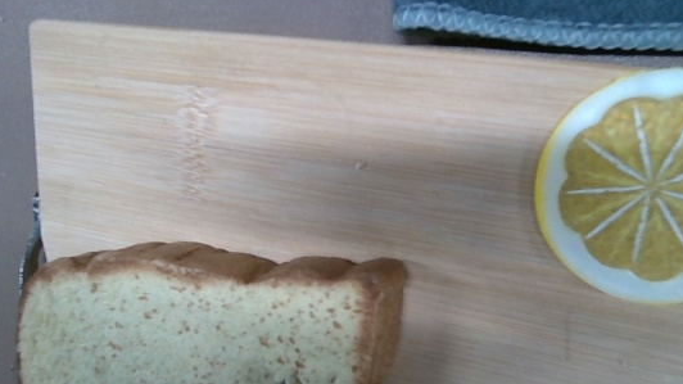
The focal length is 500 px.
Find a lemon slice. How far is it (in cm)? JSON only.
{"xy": [654, 179], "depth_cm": 12.2}
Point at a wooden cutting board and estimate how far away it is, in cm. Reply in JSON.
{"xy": [277, 148], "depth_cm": 15.4}
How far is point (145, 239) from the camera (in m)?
0.177
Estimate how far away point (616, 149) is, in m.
0.123
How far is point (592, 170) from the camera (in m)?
0.126
